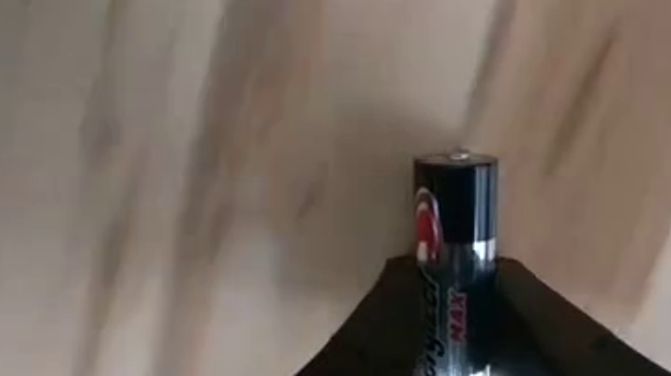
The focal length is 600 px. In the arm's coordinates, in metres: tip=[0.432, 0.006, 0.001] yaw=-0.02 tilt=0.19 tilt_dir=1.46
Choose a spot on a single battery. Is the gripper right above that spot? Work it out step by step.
Single battery: pixel (456, 286)
Spot straight below the gripper: (456, 289)
Offset right in the picture ≈ -0.002 m
Offset up in the picture ≈ 0.006 m
Picture right, in the arm's axes = (cos(yaw), sin(yaw)) = (cos(-0.02), sin(-0.02)) = (1.000, -0.020)
Picture up, in the arm's axes = (-sin(yaw), cos(yaw)) = (0.020, 1.000)
Move = offset right × picture right + offset up × picture up = -0.002 × (1.000, -0.020) + 0.006 × (0.020, 1.000) = (-0.002, 0.006) m
Goal = tip + move = (0.432, 0.006) + (-0.002, 0.006) = (0.430, 0.012) m
Length of the move = √((-0.002)² + 0.006²) = 0.006 m
Lined up (within 0.02 m)? 0.006 < 0.02, so yes
